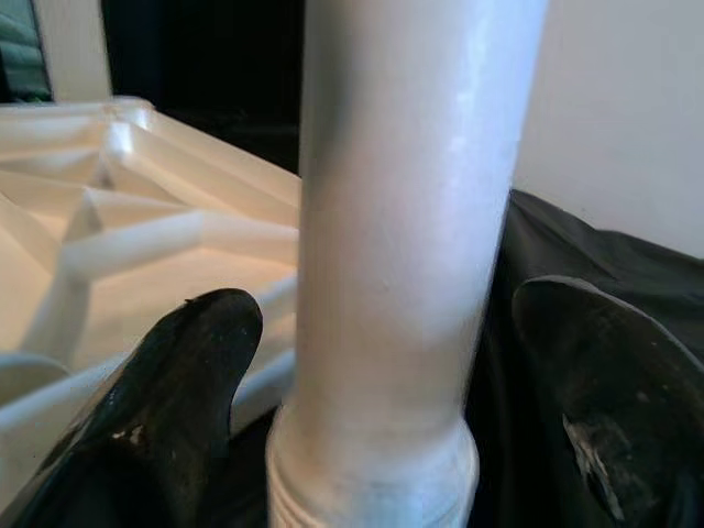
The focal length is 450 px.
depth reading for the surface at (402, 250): 3 inches.
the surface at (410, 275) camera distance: 3 inches.
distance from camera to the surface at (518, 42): 3 inches.
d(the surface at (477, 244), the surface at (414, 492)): 2 inches.
